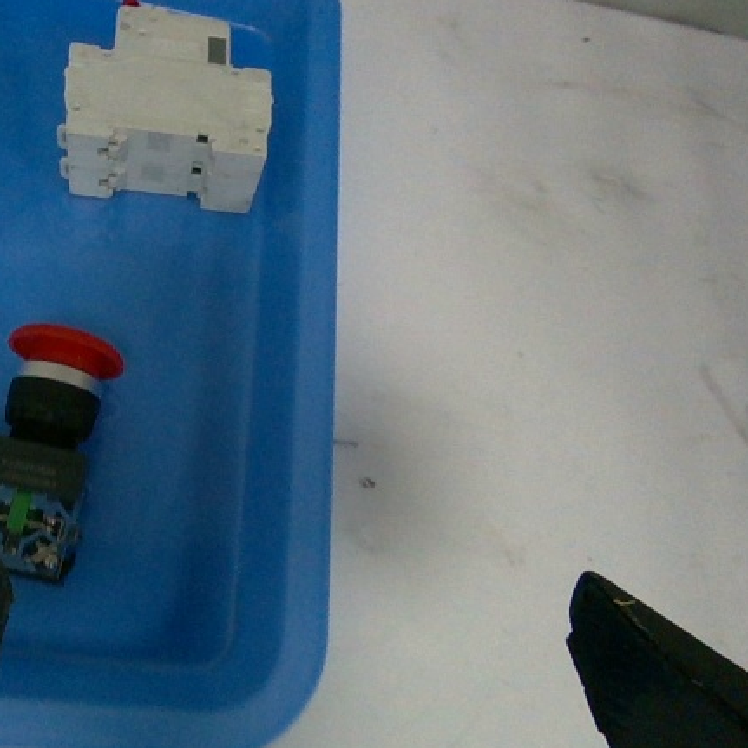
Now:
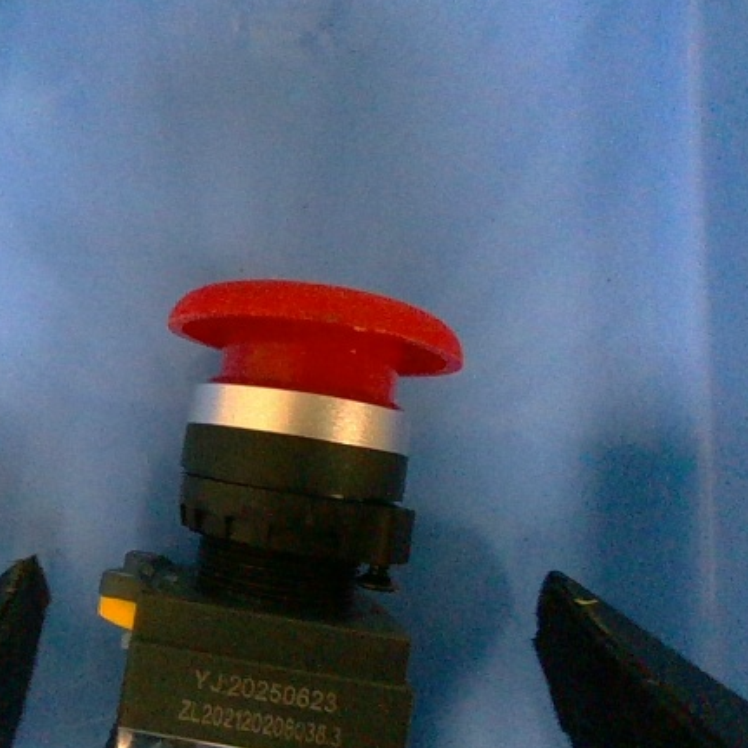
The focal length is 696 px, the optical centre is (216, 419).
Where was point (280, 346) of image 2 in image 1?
[49, 349]
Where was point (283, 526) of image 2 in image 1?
[43, 411]
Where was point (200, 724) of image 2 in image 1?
[2, 478]
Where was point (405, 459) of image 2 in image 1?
[98, 398]
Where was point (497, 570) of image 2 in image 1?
[149, 472]
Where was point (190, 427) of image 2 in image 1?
[12, 381]
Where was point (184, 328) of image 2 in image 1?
[14, 343]
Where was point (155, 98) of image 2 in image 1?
[16, 258]
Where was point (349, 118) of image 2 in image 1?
[105, 278]
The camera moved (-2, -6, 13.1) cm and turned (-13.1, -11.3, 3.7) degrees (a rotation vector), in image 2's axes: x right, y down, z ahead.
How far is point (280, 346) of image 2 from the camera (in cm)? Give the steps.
Same point in image 1: (49, 349)
Lens distortion: small
Corrected for the turn = (49, 349) rotated by (13.1, 11.3, -3.7) degrees = (176, 193)
Disparity in y = 193 - 346 = -153 px
Pixels from centre = 193 - 419 = -226 px
Depth = (focal length * move down - pixels from centre * move ahead) / disparity = (696 * (-6) - (-226) * 13.1) / (-153) = (-4176 - (-2960.6)) / (-153) = -1215.4 / (-153) = 7.9 cm
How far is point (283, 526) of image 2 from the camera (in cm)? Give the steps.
Same point in image 1: (43, 411)
Lens distortion: small
Corrected for the turn = (43, 411) rotated by (13.1, 11.3, -3.7) degrees = (176, 258)
Disparity in y = 258 - 526 = -268 px
Pixels from centre = 258 - 419 = -161 px
Depth = (focal length * move down - pixels from centre * move ahead) / disparity = (696 * (-6) - (-161) * 13.1) / (-268) = (-4176 - (-2109.1)) / (-268) = -2066.9 / (-268) = 7.7 cm
